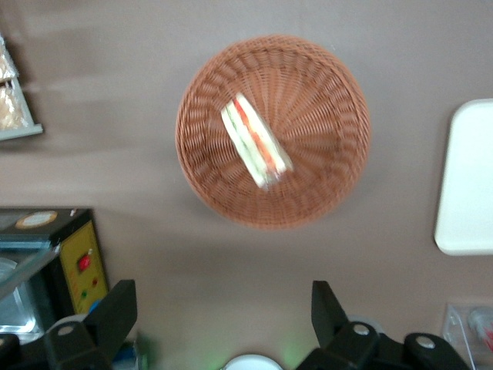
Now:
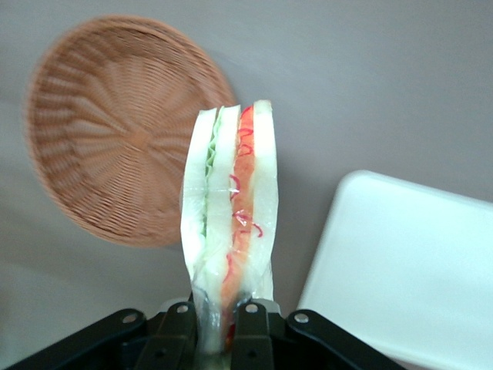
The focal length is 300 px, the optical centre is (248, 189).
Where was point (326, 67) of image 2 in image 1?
[416, 24]
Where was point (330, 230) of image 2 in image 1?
[448, 163]
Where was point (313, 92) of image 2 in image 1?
[408, 50]
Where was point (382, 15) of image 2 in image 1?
out of view
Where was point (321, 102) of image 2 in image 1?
[417, 56]
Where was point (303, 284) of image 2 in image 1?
[432, 215]
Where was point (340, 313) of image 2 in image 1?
[471, 229]
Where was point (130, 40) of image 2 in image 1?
[249, 58]
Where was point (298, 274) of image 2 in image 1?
[426, 208]
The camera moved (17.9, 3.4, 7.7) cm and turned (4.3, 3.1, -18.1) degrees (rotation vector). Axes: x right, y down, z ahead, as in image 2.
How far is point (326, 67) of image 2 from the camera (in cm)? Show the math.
Match in image 1: (416, 24)
Lens distortion: small
Without the rotation = (416, 24) rotated by (-4.3, -3.1, 18.1) degrees = (427, 110)
Parallax in x = 427 − 326 = 101 px
Pixels from centre = 427 − 248 = 179 px
Depth = (focal length × move right − pixels from centre × move ahead) / parallax = (300 × 17.9 − 179 × 7.7) / 101 = (5370 − 1378.3) / 101 = 3991.7 / 101 = 39.5 cm
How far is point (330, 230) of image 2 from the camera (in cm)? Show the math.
Match in image 1: (448, 163)
Lens distortion: small
Without the rotation = (448, 163) rotated by (-4.3, -3.1, 18.1) degrees = (421, 245)
Parallax in x = 421 − 330 = 91 px
Pixels from centre = 421 − 248 = 173 px
Depth = (focal length × move right − pixels from centre × move ahead) / parallax = (300 × 17.9 − 173 × 7.7) / 91 = (5370 − 1332.1) / 91 = 4037.9 / 91 = 44.4 cm
